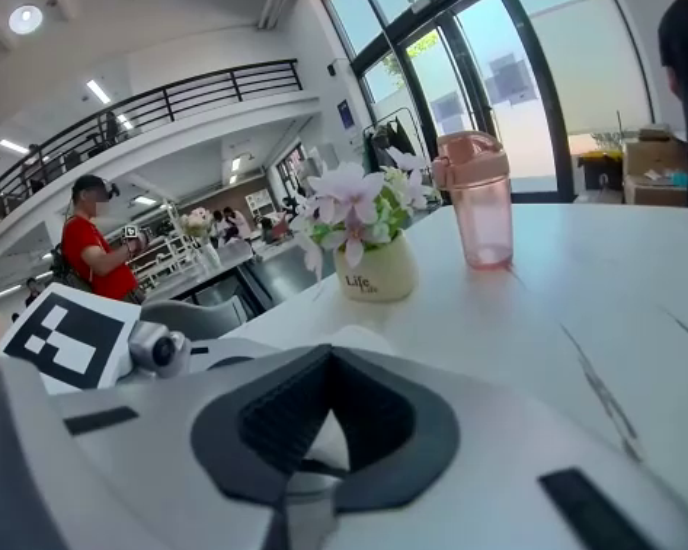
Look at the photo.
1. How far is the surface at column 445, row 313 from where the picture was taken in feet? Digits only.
0.8
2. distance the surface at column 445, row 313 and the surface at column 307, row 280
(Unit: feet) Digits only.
8.2
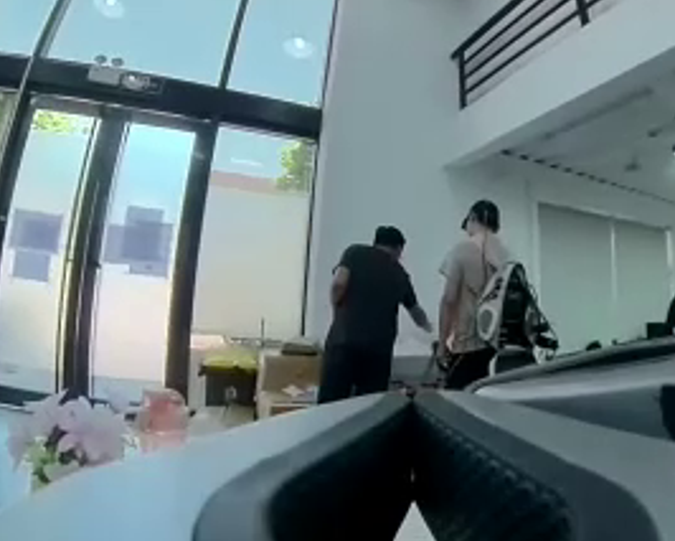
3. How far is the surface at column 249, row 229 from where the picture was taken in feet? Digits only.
10.0
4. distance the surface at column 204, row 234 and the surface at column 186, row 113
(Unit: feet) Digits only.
3.3
